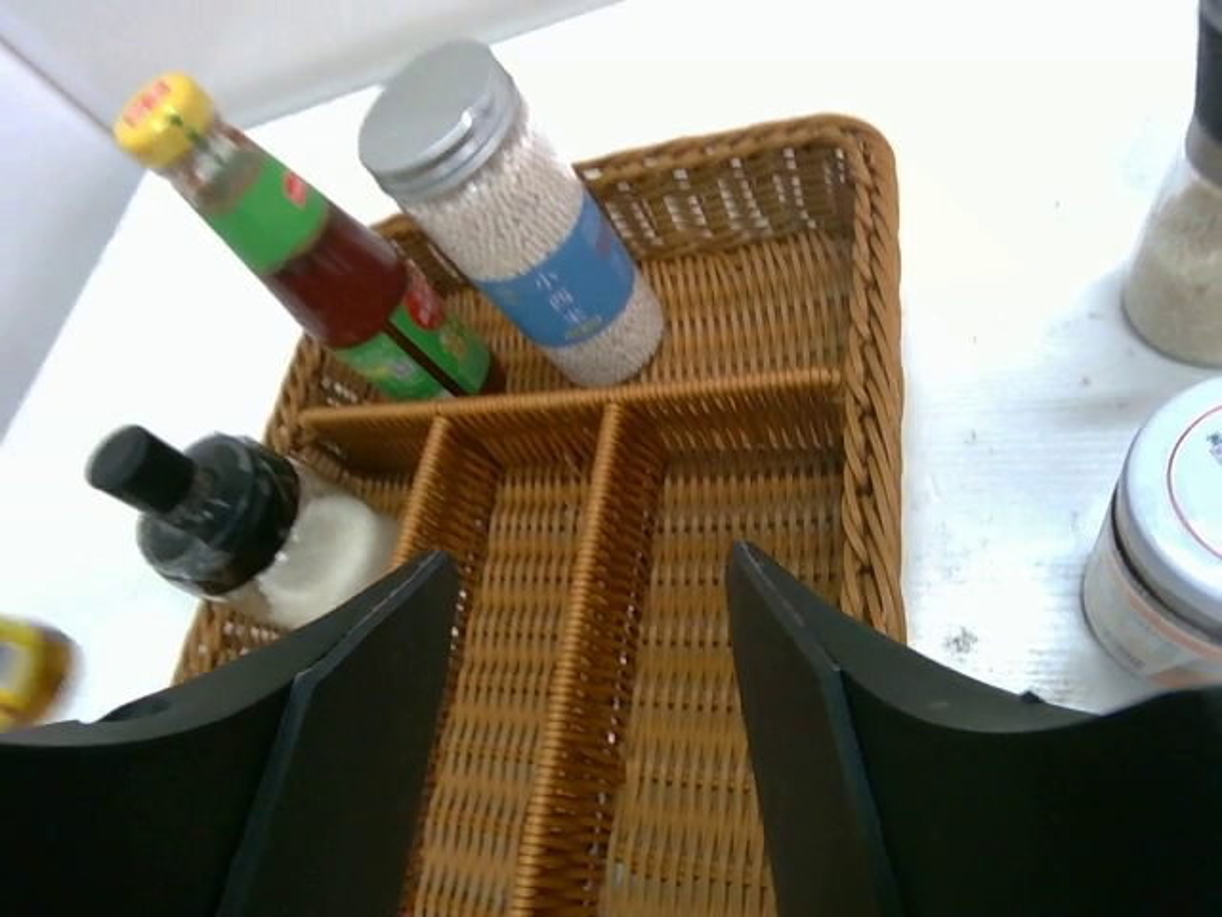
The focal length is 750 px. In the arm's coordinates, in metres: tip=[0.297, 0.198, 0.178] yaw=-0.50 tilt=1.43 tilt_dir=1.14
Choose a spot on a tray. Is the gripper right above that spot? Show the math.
Tray: pixel (596, 791)
Going straight down, the gripper lands at: (784, 718)
Gap right in the image ≈ -0.062 m
Gap up in the image ≈ -0.024 m
Image right, in the arm's axes = (cos(yaw), sin(yaw)) = (cos(-0.50), sin(-0.50)) = (0.878, -0.479)
Image up, in the arm's axes = (-sin(yaw), cos(yaw)) = (0.479, 0.878)
Move = gap right × image right + gap up × image up = -0.062 × (0.878, -0.479) + (-0.024) × (0.479, 0.878) = (-0.066, 0.009) m
Goal = tip + move = (0.297, 0.198) + (-0.066, 0.009) = (0.231, 0.207) m
Distance to move = √((-0.066)² + 0.009²) = 0.067 m
Lined up (within 0.02 m)? 0.067 ≥ 0.02, so no
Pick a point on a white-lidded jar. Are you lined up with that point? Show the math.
White-lidded jar: pixel (1152, 587)
Going straight down, the gripper lands at: (784, 718)
Gap right in the image ≈ 0.108 m
Gap up in the image ≈ 0.004 m
Image right, in the arm's axes = (cos(yaw), sin(yaw)) = (cos(-0.50), sin(-0.50)) = (0.878, -0.479)
Image up, in the arm's axes = (-sin(yaw), cos(yaw)) = (0.479, 0.878)
Move = gap right × image right + gap up × image up = 0.108 × (0.878, -0.479) + 0.004 × (0.479, 0.878) = (0.097, -0.048) m
Goal = tip + move = (0.297, 0.198) + (0.097, -0.048) = (0.394, 0.150) m
Distance to move = √(0.097² + (-0.048)²) = 0.108 m
Lined up (within 0.02 m)? 0.108 ≥ 0.02, so no
